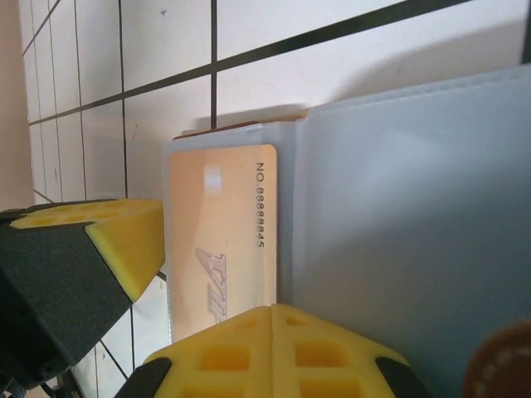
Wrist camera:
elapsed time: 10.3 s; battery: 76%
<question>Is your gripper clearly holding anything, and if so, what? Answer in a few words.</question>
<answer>Nothing clearly held</answer>
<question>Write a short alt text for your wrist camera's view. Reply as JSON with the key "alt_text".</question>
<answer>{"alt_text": "Yellow and black gripper fingers over a peach-coloured card in a grey holder on a white surface with dark grid lines"}</answer>
<question>Which way is the spot at <398, 232> from the hand, and how far along each of the hand's axes (metres)? Use signs: + is left and down and forward.</question>
<answer>[-0.025, -0.037, -0.011]</answer>
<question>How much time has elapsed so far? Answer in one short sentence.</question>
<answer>10.3 s have elapsed so far.</answer>
<question>After a 0.06m push forward along its pointing axis, is the end effector still shy of the peach credit card at <219, 225>? Reply YES or NO.</question>
<answer>NO</answer>
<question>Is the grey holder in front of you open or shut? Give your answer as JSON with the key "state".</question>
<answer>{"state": "open"}</answer>
